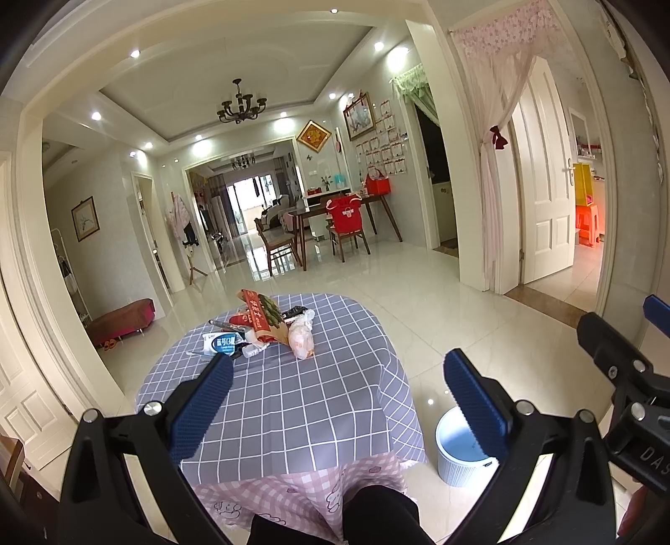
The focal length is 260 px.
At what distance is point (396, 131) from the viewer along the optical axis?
8.786 ft

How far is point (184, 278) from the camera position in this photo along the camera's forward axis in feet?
12.931

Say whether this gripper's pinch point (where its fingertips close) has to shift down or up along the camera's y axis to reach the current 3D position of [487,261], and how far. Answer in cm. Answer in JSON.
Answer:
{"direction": "up", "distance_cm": 17.5}

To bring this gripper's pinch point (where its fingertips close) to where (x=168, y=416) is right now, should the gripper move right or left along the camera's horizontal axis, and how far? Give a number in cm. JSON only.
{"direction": "left", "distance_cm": 5.6}

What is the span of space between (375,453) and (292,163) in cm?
537.2

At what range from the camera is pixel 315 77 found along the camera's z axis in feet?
9.255

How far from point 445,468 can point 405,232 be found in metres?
3.072

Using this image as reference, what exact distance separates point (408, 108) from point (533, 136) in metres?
1.512

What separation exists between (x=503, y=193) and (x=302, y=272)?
96.05 inches

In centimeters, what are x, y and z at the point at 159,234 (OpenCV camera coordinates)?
(-290.8, -74.0, 343.5)

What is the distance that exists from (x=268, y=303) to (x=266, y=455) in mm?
340

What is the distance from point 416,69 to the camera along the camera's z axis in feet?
6.067

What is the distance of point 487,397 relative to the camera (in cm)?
7.2

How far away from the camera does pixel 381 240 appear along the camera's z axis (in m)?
3.793

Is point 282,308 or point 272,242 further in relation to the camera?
point 272,242

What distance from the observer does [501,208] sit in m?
1.438

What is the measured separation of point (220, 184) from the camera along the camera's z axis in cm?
472.2

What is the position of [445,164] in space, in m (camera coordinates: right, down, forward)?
(1.243, -1.341, 2.583)

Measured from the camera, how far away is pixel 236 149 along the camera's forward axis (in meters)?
3.970

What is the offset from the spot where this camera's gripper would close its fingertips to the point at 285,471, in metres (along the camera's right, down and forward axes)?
(-0.059, 0.182, 0.100)

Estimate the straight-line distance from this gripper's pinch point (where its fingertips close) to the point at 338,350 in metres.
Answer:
0.323

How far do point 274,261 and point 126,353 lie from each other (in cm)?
260.5

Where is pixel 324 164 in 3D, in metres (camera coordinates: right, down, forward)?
(-0.251, -2.186, 4.517)

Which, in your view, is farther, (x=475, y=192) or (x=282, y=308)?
(x=475, y=192)

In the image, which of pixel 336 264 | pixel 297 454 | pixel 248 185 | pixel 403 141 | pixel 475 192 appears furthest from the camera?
pixel 248 185

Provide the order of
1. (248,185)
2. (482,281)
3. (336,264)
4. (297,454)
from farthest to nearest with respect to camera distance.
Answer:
1. (248,185)
2. (336,264)
3. (482,281)
4. (297,454)

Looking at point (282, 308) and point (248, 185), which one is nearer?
point (282, 308)
